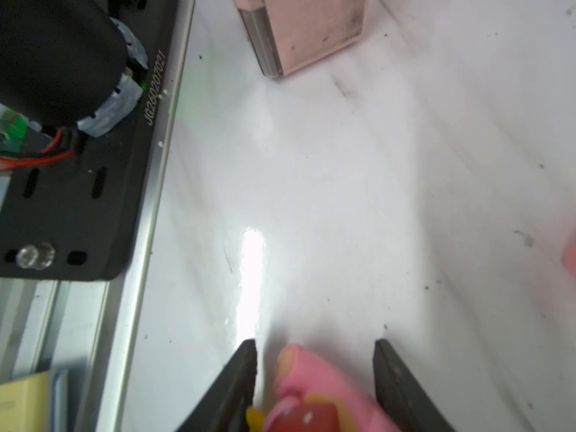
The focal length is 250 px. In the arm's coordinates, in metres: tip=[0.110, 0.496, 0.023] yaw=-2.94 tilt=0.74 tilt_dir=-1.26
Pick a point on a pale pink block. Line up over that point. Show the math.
Pale pink block: at (305, 34)
Going straight down, the gripper lands at: (312, 346)
Gap right in the image ~ 0.000 m
Gap up in the image ~ 0.126 m
Image right, in the arm's axes = (cos(yaw), sin(yaw)) = (cos(-2.94), sin(-2.94)) = (-0.980, -0.200)
Image up, in the arm's axes = (-sin(yaw), cos(yaw)) = (0.200, -0.980)
Move = gap right * image right + gap up * image up = 0.000 * (-0.980, -0.200) + 0.126 * (0.200, -0.980) = (0.025, -0.123) m
Goal = tip + move = (0.110, 0.496) + (0.025, -0.123) = (0.135, 0.373) m
Length of the move = sqrt(0.025**2 + (-0.123)**2) = 0.126 m
Lined up to begin with (within 0.02 m)? 0.126 >= 0.02, so no
